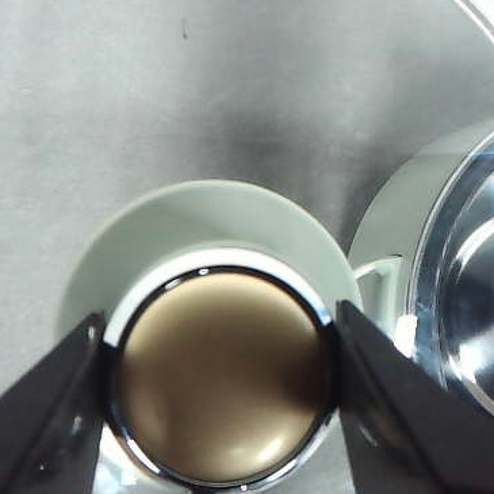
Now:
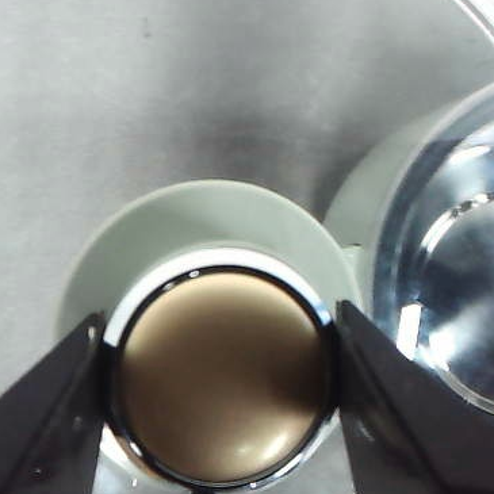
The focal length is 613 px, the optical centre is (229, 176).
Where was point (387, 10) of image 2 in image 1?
[426, 20]
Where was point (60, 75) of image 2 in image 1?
[97, 72]
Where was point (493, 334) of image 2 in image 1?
out of view
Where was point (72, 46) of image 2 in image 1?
[110, 45]
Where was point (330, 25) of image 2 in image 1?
[368, 33]
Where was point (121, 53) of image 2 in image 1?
[158, 53]
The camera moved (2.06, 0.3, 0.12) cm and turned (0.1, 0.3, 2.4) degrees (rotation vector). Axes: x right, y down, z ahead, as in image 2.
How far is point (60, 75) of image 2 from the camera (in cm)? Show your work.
Same point in image 1: (97, 72)
Lens distortion: small
Without the rotation = (97, 72) rotated by (-0.1, -0.3, -2.4) degrees = (89, 79)
Parallax in x = 89 - 60 = 29 px
Pixels from centre = 89 - 229 = -140 px
Depth = (focal length * move right - pixels from centre * move ahead) / parallax = (613 * 2.06 - (-140) * 0.12) / 29 = (1262.78 - (-16.8)) / 29 = 1279.58 / 29 = 44.1 cm
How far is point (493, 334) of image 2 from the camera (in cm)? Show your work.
Same point in image 1: out of view, so can't triangulate
Estimated depth ≈ 37.4 cm
